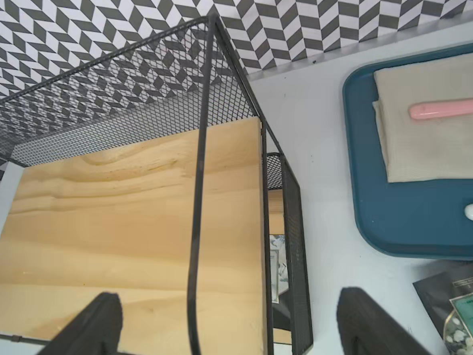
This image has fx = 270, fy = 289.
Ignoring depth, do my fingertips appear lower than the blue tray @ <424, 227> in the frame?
yes
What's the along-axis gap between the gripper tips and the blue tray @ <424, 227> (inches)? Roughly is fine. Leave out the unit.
6
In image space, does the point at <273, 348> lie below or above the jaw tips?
below
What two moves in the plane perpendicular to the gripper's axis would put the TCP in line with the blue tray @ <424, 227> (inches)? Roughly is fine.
right: 9; down: 4
